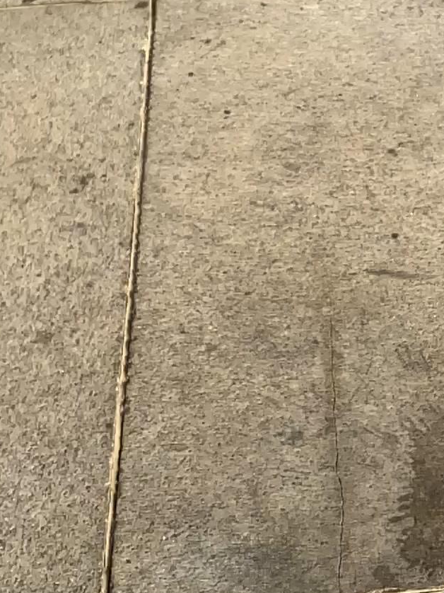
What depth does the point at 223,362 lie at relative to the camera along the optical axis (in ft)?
4.95

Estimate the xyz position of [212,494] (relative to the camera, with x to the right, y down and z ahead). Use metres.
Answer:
(-0.01, 0.23, 1.35)

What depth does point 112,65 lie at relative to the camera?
209 centimetres

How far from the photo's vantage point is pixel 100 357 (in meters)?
1.54

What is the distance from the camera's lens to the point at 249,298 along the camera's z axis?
1590 millimetres

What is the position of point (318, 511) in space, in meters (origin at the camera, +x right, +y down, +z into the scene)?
(0.11, 0.24, 1.32)

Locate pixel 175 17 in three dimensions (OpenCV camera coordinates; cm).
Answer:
(-10, -55, 220)

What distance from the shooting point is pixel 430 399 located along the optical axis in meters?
1.42

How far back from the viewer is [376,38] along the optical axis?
6.81 feet

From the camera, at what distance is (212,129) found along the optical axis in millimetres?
1905

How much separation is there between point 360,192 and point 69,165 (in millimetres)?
487

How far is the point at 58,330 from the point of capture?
1586mm

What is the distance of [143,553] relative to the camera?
1299mm
